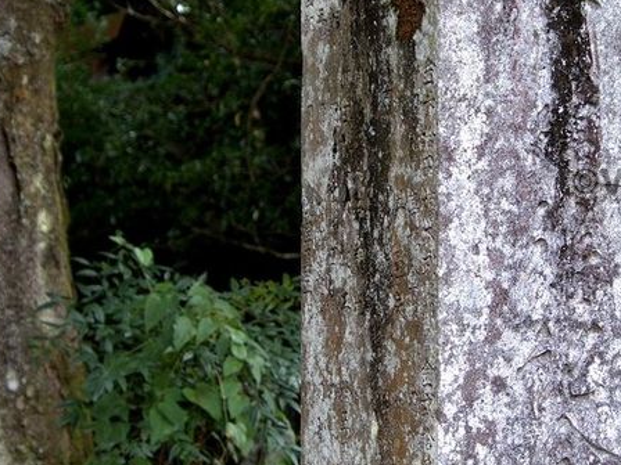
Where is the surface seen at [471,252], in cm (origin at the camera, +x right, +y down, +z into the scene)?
(24, 3, 209)

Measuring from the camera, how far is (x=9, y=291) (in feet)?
13.9

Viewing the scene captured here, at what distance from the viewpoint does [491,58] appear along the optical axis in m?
2.12

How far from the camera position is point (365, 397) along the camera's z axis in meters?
2.26

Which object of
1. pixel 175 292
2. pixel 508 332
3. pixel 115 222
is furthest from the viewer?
pixel 115 222

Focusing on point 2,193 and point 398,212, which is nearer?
point 398,212

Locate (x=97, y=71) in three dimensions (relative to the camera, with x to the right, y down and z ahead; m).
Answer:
(-1.22, -0.93, 8.20)

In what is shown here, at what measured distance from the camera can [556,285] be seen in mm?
2156

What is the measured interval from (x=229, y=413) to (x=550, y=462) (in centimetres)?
180

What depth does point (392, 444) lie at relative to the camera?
2184 mm

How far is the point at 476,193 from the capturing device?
6.88 feet

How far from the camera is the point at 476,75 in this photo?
82.8 inches

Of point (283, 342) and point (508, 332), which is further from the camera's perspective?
point (283, 342)

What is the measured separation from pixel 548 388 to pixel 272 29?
458 cm

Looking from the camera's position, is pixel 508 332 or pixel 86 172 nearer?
pixel 508 332

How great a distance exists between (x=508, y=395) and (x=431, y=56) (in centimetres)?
53

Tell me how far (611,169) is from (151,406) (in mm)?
1990

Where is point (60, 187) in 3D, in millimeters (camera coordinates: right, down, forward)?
(-774, -142, 4458)

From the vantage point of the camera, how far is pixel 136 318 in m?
4.03

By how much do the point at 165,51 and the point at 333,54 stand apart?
543 cm

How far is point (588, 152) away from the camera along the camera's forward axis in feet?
7.14

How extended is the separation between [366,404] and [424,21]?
0.62 m

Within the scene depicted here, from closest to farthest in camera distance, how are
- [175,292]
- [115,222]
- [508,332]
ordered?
[508,332] → [175,292] → [115,222]
